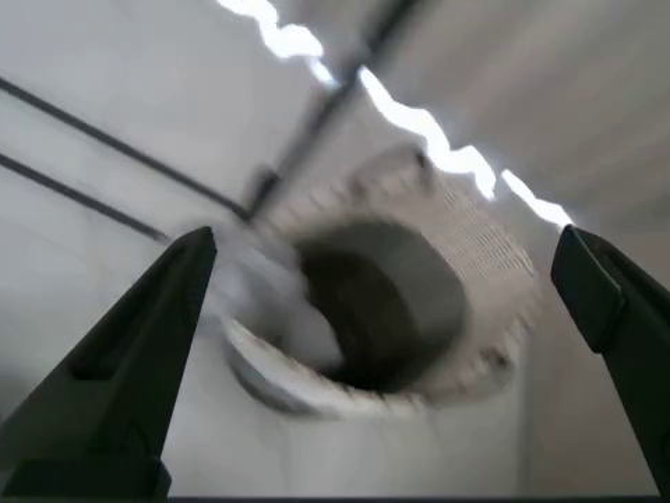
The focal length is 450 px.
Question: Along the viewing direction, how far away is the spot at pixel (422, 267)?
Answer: Roughly 89.9 centimeters from the viewpoint.

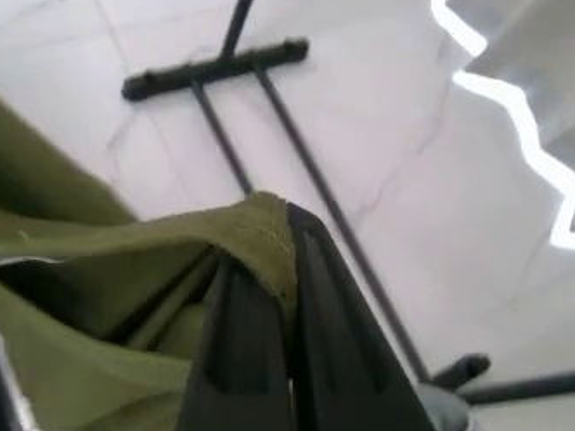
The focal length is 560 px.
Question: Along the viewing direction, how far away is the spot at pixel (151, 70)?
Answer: Roughly 107.8 centimeters from the viewpoint.

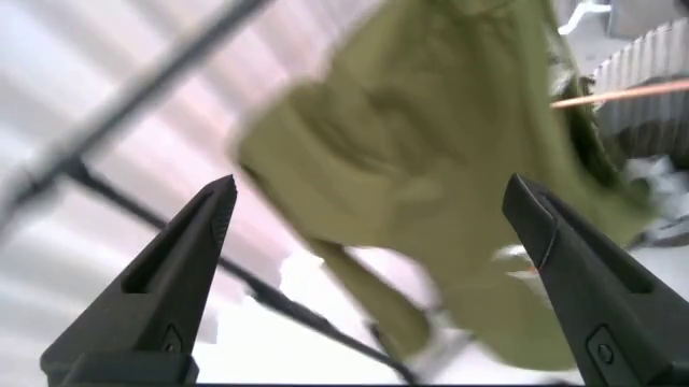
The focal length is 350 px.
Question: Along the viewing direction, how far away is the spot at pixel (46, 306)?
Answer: Roughly 109.3 centimeters from the viewpoint.

